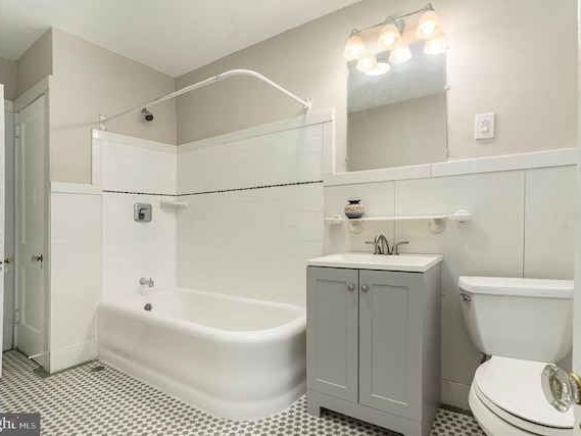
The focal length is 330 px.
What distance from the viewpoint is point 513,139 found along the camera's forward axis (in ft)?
5.74

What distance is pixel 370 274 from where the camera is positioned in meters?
1.65

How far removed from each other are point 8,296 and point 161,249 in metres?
1.27

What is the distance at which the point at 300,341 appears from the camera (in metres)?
2.08

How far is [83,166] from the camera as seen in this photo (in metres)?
2.64

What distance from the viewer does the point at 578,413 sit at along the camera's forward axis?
0.50 metres

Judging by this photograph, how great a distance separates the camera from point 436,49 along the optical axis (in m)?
1.91

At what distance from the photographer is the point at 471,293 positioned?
158 cm

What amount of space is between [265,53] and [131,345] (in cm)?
244

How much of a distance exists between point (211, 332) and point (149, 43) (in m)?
2.32

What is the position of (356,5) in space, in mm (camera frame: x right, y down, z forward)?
(441, -1407, 2205)

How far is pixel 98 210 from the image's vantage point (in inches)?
107

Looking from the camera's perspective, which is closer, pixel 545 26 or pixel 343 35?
pixel 545 26

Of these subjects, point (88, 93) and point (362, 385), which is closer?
point (362, 385)

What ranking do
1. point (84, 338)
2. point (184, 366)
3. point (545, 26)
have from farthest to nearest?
point (84, 338) → point (184, 366) → point (545, 26)

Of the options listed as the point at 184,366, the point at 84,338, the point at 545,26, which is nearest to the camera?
the point at 545,26

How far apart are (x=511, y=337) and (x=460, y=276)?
0.43m

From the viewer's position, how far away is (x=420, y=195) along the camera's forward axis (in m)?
1.98

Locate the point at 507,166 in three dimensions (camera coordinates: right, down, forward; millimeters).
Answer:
(1146, -269, 1740)

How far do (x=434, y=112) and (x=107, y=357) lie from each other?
2909 millimetres

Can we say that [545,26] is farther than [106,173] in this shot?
No

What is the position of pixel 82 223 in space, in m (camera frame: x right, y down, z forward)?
(-1.61, 0.04, 2.62)

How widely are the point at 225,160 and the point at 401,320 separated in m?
1.99
